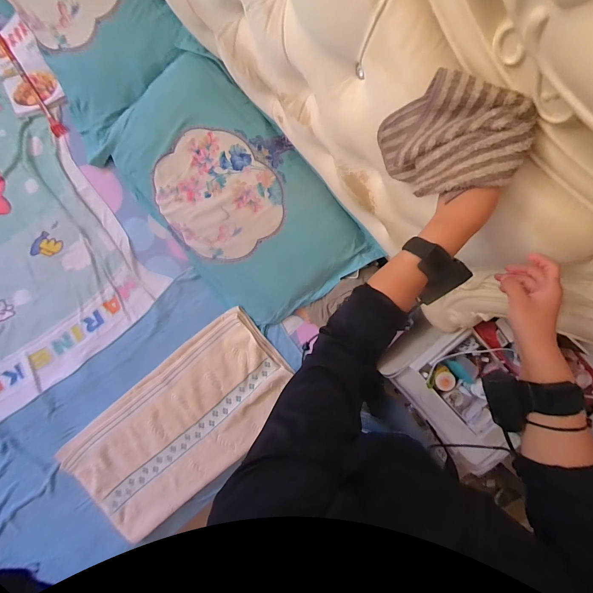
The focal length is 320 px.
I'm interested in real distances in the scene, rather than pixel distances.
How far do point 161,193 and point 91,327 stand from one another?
1.421 ft

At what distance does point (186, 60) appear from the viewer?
793mm

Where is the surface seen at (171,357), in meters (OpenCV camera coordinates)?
(-0.364, 0.178, 0.923)

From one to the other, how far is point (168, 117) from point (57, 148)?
0.335m

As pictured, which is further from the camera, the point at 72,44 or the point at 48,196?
the point at 48,196

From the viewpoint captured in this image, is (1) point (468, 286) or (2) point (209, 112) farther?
(2) point (209, 112)

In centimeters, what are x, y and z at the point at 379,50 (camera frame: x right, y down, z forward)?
(10.5, -30.9, 39.8)

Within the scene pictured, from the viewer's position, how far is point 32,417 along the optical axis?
89.0 centimetres

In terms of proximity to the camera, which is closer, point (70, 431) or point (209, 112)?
point (209, 112)

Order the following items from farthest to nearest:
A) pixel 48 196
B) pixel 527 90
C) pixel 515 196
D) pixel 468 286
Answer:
1. pixel 48 196
2. pixel 468 286
3. pixel 515 196
4. pixel 527 90

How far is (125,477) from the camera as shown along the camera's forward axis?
92.6 centimetres

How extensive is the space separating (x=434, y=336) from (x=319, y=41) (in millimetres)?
767

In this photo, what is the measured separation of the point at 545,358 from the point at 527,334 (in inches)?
1.23

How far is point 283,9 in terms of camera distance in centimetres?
48.3

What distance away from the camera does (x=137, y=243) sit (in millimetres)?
919

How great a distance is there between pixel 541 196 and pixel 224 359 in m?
0.799

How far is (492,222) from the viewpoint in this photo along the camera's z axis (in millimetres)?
437

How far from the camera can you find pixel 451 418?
91.3 cm

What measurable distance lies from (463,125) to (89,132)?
3.066 feet

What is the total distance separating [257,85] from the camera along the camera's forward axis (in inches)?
27.42

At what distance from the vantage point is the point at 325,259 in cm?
85.2

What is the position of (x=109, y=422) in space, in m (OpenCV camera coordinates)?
(-0.537, 0.360, 0.908)

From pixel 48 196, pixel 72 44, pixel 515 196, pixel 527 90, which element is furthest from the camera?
pixel 48 196
